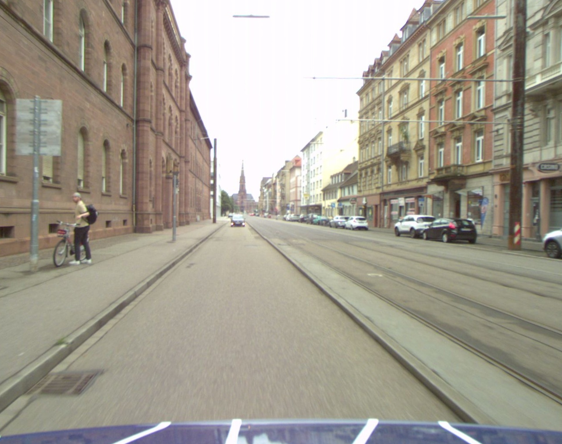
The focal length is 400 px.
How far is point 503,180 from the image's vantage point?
26.8m

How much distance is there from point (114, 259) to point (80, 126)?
756 cm

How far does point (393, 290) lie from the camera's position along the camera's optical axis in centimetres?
854

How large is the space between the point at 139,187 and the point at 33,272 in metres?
17.6

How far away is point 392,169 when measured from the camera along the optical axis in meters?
45.2

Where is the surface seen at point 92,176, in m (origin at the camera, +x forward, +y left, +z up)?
(17.85, 8.91, 2.12)

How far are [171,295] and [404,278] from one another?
5.57 metres

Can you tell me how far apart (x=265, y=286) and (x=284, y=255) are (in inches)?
225

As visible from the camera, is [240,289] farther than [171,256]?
No

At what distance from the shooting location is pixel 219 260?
45.4ft

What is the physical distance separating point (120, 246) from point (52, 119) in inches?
337

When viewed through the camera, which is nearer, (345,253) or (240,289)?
(240,289)

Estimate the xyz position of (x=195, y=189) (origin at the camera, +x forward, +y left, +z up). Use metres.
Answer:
(61.57, 13.78, 5.07)

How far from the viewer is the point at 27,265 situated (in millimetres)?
10118

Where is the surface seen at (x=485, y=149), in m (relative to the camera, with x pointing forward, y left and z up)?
(28.82, -13.40, 4.86)

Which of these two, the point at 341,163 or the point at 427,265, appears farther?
the point at 341,163

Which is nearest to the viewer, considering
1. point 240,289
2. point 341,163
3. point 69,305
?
point 69,305

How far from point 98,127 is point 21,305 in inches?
573

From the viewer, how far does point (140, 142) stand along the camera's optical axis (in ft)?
82.0

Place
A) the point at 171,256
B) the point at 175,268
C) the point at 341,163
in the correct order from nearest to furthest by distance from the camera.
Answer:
the point at 175,268 → the point at 171,256 → the point at 341,163

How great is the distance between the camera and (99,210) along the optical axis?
18857 mm

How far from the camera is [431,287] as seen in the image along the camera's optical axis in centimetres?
889

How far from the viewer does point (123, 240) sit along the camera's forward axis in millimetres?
19566
